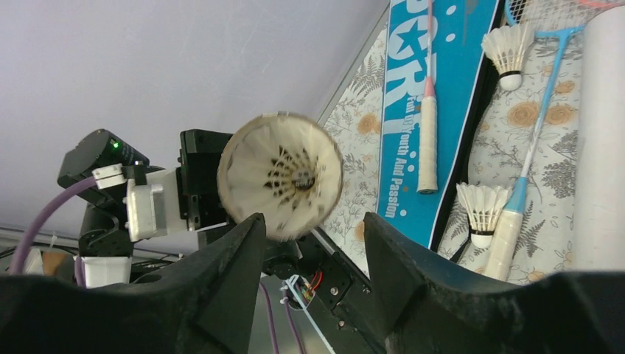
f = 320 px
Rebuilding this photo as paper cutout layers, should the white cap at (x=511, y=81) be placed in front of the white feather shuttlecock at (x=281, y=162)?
No.
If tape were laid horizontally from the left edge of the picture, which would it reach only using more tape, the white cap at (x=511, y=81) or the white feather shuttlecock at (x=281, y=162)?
The white cap.
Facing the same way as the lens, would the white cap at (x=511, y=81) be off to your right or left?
Right.
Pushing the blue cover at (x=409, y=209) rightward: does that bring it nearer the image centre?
No.
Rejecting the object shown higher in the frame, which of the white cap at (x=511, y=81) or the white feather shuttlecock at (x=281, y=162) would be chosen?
The white feather shuttlecock.
